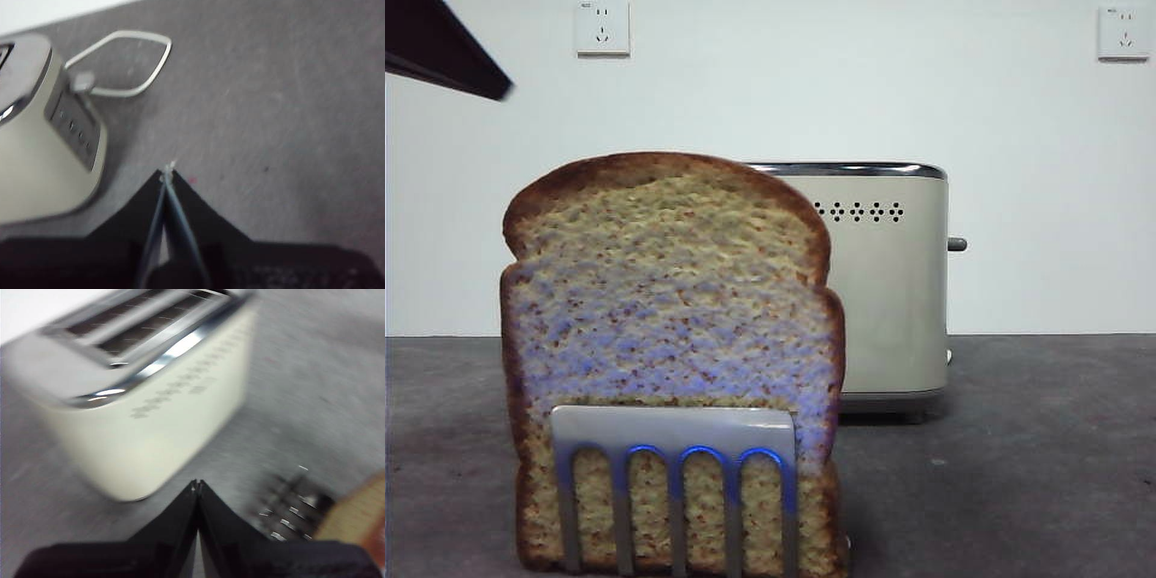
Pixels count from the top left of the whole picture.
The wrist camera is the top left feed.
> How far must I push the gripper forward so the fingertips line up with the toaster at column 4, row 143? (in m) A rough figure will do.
The toaster at column 4, row 143: 0.15 m.
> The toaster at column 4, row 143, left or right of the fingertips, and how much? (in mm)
That's 149 mm left.
